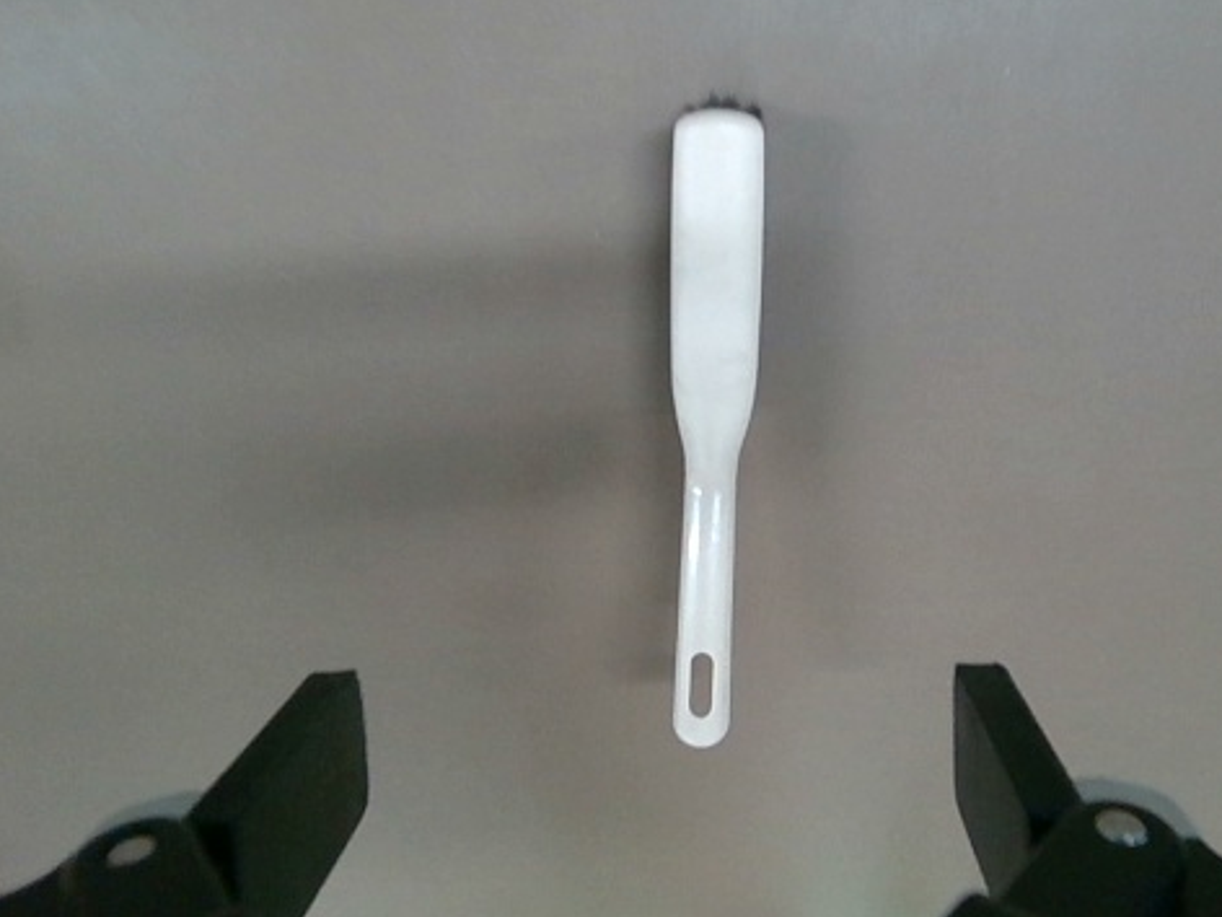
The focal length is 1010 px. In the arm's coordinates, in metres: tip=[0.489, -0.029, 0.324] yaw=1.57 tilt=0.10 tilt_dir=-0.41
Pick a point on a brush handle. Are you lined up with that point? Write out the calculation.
Brush handle: pixel (710, 498)
Going straight down, the gripper lands at: (719, 327)
Error right in the picture ~ -0.005 m
Error up in the picture ~ -0.082 m
Picture right, in the arm's axes = (cos(yaw), sin(yaw)) = (cos(1.57), sin(1.57)) = (0.001, 1.000)
Picture up, in the arm's axes = (-sin(yaw), cos(yaw)) = (-1.000, 0.001)
Move = error right * picture right + error up * picture up = -0.005 * (0.001, 1.000) + (-0.082) * (-1.000, 0.001) = (0.082, -0.005) m
Goal = tip + move = (0.489, -0.029) + (0.082, -0.005) = (0.571, -0.034) m
Length of the move = sqrt(0.082**2 + (-0.005)**2) = 0.082 m
Lined up (within 0.02 m)? 0.082 >= 0.02, so no
